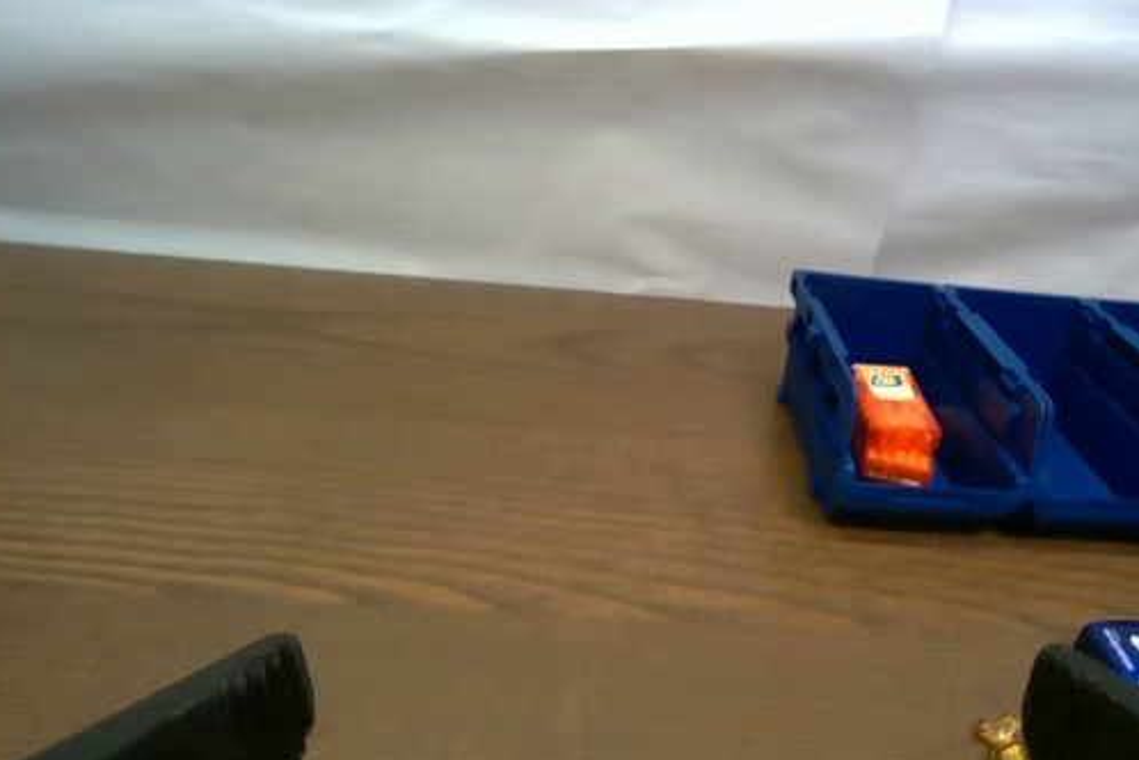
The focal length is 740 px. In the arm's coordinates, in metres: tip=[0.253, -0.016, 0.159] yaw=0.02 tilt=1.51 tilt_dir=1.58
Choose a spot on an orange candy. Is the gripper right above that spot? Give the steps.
Orange candy: at (895, 424)
Spot straight below the gripper: below the image
Gap right in the image ≈ 0.129 m
Gap up in the image ≈ 0.287 m
Image right, in the arm's axes = (cos(yaw), sin(yaw)) = (cos(0.02), sin(0.02)) = (1.000, 0.020)
Image up, in the arm's axes = (-sin(yaw), cos(yaw)) = (-0.020, 1.000)
Move = gap right × image right + gap up × image up = 0.129 × (1.000, 0.020) + 0.287 × (-0.020, 1.000) = (0.123, 0.290) m
Target = tip + move = (0.253, -0.016) + (0.123, 0.290) = (0.376, 0.274) m
Length of the move = √(0.123² + 0.290²) = 0.315 m
Lined up (within 0.02 m)? 0.315 ≥ 0.02, so no
